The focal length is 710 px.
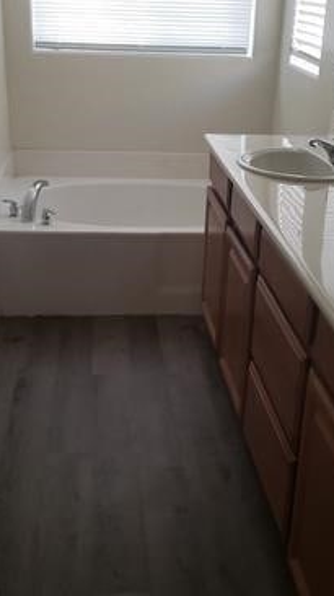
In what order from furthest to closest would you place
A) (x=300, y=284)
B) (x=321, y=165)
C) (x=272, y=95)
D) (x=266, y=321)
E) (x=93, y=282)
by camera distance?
1. (x=272, y=95)
2. (x=93, y=282)
3. (x=321, y=165)
4. (x=266, y=321)
5. (x=300, y=284)

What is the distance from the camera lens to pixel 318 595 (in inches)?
57.6

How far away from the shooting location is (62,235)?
306 cm

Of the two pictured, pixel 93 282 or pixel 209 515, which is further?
pixel 93 282

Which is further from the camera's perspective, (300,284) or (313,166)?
(313,166)

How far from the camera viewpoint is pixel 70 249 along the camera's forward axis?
3087mm

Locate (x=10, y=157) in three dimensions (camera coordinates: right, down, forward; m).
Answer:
(-0.80, -0.72, 3.74)

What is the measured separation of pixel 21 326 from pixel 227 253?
42.5 inches

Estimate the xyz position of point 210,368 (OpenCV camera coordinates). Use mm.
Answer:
(174, 281, 2809)

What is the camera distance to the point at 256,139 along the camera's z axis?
2772 millimetres

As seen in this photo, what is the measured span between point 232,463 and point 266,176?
2.99ft

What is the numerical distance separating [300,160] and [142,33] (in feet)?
5.35

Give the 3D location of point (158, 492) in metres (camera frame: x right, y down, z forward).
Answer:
(-0.02, 0.58, 2.10)

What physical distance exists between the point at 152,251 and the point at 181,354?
19.6 inches

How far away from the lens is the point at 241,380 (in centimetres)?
224

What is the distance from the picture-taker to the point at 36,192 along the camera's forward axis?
10.7 feet

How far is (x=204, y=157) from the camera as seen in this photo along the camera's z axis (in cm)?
394

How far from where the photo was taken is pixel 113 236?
3.08 m

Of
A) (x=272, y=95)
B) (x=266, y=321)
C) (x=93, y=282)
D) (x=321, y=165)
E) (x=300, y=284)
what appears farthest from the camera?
(x=272, y=95)

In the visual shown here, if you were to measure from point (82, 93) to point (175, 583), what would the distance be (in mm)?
2699

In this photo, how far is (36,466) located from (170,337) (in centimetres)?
102

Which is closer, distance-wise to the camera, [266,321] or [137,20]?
[266,321]

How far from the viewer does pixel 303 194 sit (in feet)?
6.90
